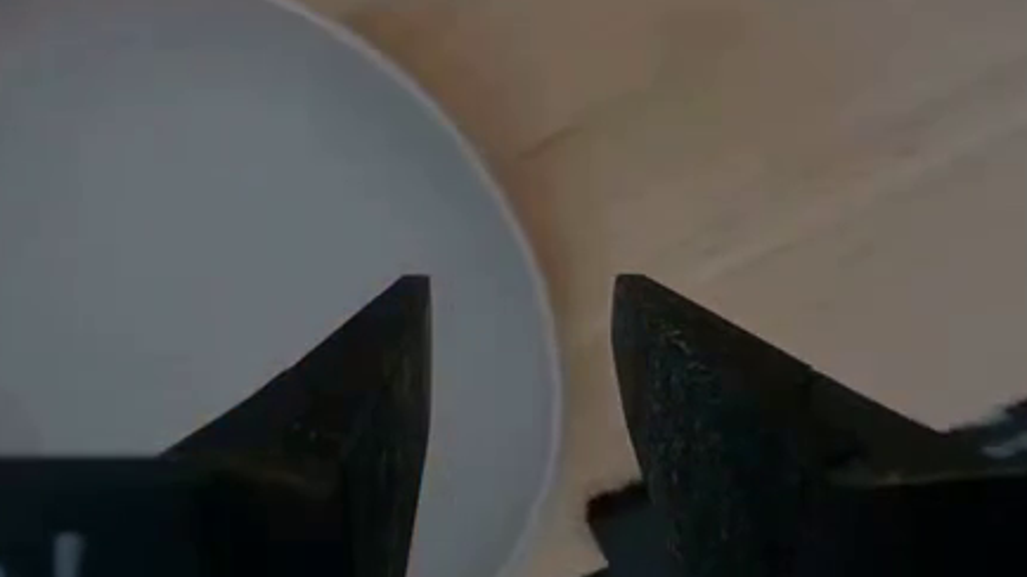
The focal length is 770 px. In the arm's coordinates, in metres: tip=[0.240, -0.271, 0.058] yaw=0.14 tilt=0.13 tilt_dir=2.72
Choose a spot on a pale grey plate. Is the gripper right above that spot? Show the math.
Pale grey plate: at (150, 268)
Where the gripper would land: (540, 172)
Error right in the picture ~ -0.103 m
Error up in the picture ~ -0.031 m
Picture right, in the arm's axes = (cos(yaw), sin(yaw)) = (cos(0.14), sin(0.14)) = (0.990, 0.140)
Picture up, in the arm's axes = (-sin(yaw), cos(yaw)) = (-0.140, 0.990)
Move = error right * picture right + error up * picture up = -0.103 * (0.990, 0.140) + (-0.031) * (-0.140, 0.990) = (-0.098, -0.045) m
New position = tip + move = (0.240, -0.271) + (-0.098, -0.045) = (0.142, -0.316) m
Length of the move = sqrt((-0.098)**2 + (-0.045)**2) = 0.108 m
Lined up (within 0.02 m)? 0.108 >= 0.02, so no
